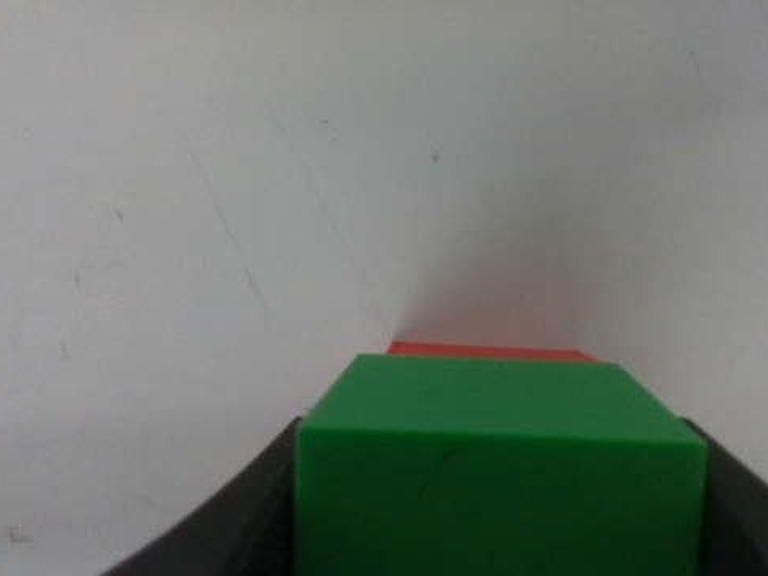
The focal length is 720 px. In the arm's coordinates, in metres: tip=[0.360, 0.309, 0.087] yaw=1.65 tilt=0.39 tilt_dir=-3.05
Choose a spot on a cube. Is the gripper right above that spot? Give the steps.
Cube: pixel (501, 469)
Where the gripper would land: (483, 479)
Error right in the picture ≈ 0.001 m
Error up in the picture ≈ 0.007 m
Picture right, in the arm's axes = (cos(yaw), sin(yaw)) = (cos(1.65), sin(1.65)) = (-0.079, 0.997)
Picture up, in the arm's axes = (-sin(yaw), cos(yaw)) = (-0.997, -0.079)
Move = error right · picture right + error up · picture up = 0.001 · (-0.079, 0.997) + 0.007 · (-0.997, -0.079) = (-0.007, 0.000) m
New position = tip + move = (0.360, 0.309) + (-0.007, 0.000) = (0.353, 0.309) m
Distance to move = √((-0.007)² + 0.000²) = 0.007 m
Lined up (within 0.02 m)? 0.007 < 0.02, so yes
